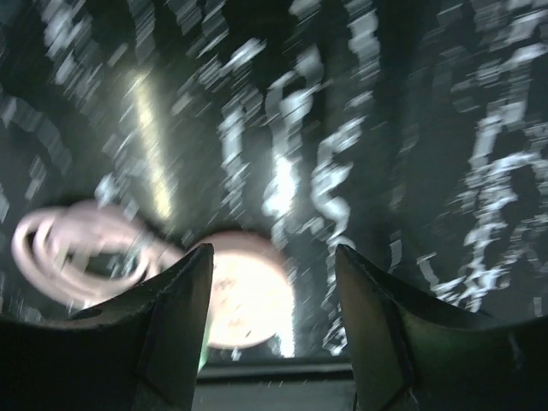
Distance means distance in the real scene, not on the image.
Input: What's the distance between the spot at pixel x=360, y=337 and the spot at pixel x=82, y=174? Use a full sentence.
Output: Between the spot at pixel x=360, y=337 and the spot at pixel x=82, y=174, the distance is 9.3 inches.
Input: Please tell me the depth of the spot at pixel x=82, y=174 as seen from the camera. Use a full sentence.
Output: The scene depth at the spot at pixel x=82, y=174 is 9.9 inches.
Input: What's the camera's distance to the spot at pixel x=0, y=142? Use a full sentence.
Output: The spot at pixel x=0, y=142 has a depth from the camera of 9.4 inches.
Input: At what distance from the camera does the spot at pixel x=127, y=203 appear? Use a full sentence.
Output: Along the camera's viewing axis, the spot at pixel x=127, y=203 is 10.4 inches out.
